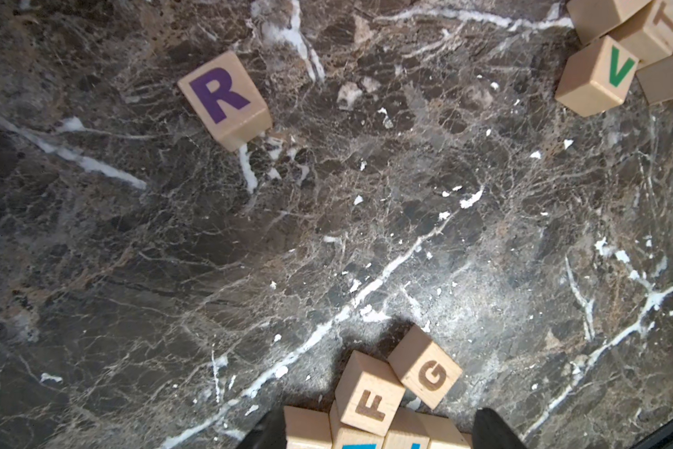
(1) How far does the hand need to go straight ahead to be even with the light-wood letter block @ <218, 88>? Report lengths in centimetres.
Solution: about 9.6cm
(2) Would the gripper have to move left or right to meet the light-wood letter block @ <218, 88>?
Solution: left
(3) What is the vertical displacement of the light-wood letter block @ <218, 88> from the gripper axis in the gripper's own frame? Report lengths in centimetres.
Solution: up 8.7cm
